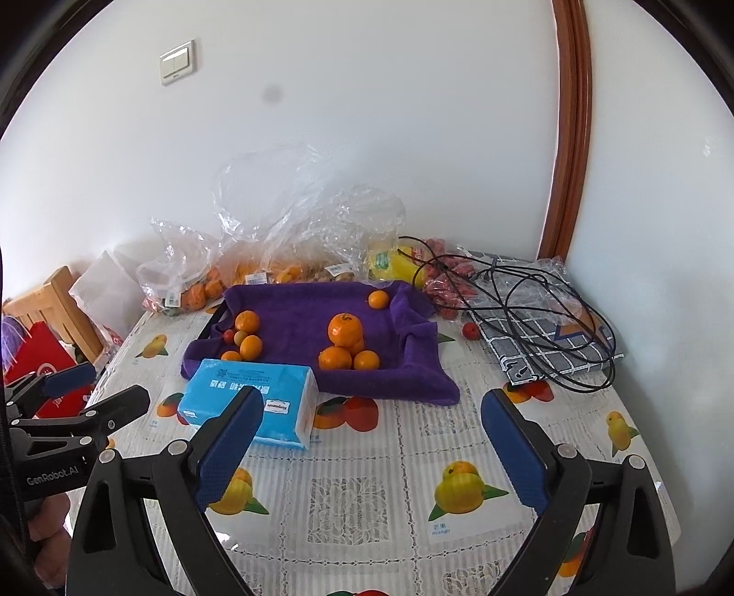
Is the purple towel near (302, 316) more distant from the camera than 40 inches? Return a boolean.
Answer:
false
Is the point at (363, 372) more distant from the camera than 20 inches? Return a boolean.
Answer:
false
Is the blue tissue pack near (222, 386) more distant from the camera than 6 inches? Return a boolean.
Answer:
true
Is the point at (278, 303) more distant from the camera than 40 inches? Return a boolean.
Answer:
false
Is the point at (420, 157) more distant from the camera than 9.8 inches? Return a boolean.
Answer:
true
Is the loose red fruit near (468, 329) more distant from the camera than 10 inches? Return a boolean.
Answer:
true
